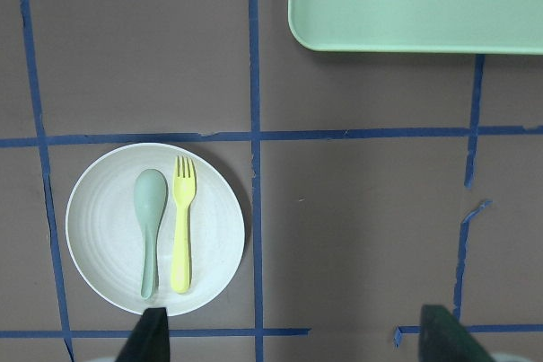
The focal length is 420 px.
[request] Would you say the plate @ (x=105, y=242) is left or right of the gripper?
a. right b. left
[reply] b
[request] Along the approach vector, what's the offset from the TCP to the plate @ (x=105, y=242)?
a. 69.9 centimetres b. 331.7 centimetres c. 152.3 centimetres d. 32.1 centimetres
[reply] d
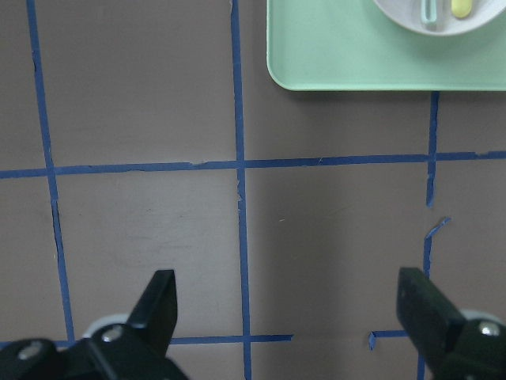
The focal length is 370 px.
[request] Would you say the plate @ (x=405, y=12) is left or right of the gripper?
a. left b. right
[reply] b
[request] Along the approach vector, what's the offset from the TCP to the plate @ (x=405, y=12)?
a. 31.7 centimetres b. 53.5 centimetres
[reply] a
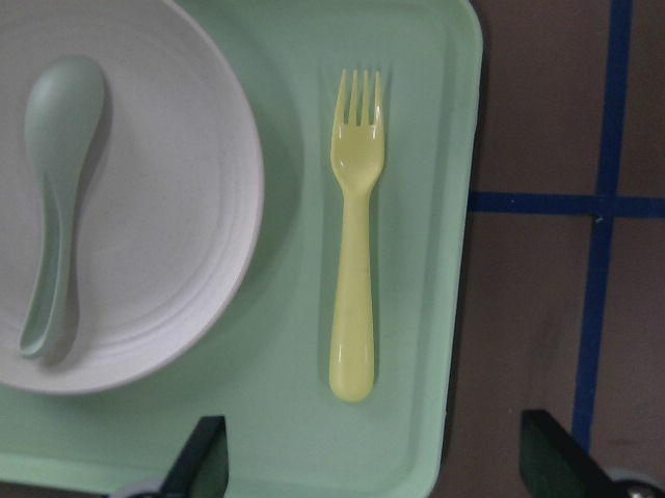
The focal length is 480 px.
[request] Would you say the plate @ (x=171, y=194) is left or right of the gripper?
a. right b. left
[reply] b
[request] Along the approach vector, what's the offset from the TCP to the plate @ (x=171, y=194)?
a. 12.1 centimetres b. 5.7 centimetres c. 8.3 centimetres
[reply] c
